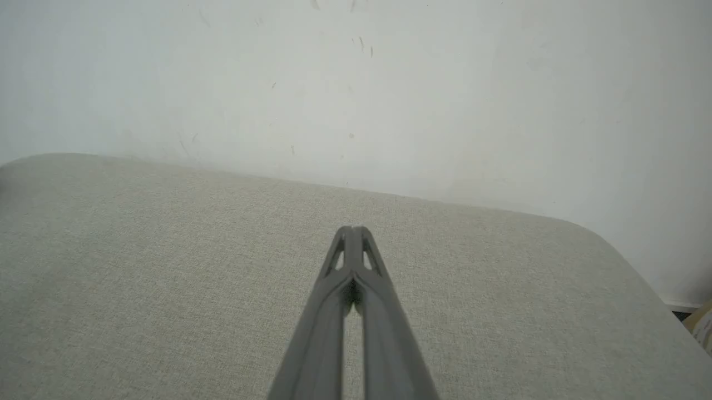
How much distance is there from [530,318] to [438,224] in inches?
6.28

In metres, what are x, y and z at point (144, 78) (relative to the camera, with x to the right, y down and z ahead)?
(-0.430, -0.253, 0.551)

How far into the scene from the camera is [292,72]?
501 mm

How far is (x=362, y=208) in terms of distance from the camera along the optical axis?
1.328 ft

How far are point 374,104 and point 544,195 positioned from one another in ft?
1.321

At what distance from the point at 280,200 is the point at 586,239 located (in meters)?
0.468

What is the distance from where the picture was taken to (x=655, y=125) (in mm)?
451

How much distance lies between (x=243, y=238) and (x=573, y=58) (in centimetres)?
55.8

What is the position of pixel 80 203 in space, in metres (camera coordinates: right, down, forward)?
(-0.368, 0.004, 0.356)

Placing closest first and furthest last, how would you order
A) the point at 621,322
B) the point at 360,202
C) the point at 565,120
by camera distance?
the point at 621,322
the point at 360,202
the point at 565,120

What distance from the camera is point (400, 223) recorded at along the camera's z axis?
37.9cm

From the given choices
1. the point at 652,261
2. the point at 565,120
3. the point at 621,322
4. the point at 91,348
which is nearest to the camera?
the point at 91,348

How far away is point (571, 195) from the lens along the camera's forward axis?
1.822ft

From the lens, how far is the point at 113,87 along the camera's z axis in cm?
57.4

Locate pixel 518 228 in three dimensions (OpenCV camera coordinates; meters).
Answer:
(0.247, 0.042, 0.406)

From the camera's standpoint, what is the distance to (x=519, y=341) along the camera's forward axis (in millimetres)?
242

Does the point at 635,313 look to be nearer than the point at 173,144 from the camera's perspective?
Yes

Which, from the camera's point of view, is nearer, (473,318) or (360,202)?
(473,318)

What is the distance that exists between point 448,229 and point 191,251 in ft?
1.046

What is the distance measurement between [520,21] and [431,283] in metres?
0.415

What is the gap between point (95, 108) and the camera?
0.611m

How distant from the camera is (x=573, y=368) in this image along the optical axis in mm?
226

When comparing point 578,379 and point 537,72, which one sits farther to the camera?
point 537,72
